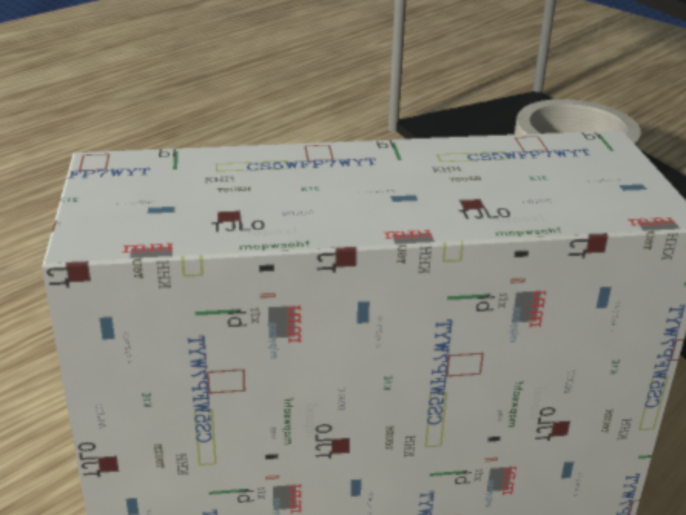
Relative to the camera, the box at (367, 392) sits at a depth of 261 millimeters.
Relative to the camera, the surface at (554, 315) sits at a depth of 254 millimeters.
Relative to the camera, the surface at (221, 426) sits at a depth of 261 millimeters.
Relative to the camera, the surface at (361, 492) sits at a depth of 284 millimeters.
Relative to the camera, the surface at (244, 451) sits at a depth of 268 millimeters.
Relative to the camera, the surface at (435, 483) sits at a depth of 286 millimeters.
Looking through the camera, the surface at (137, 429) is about 258 millimeters away.
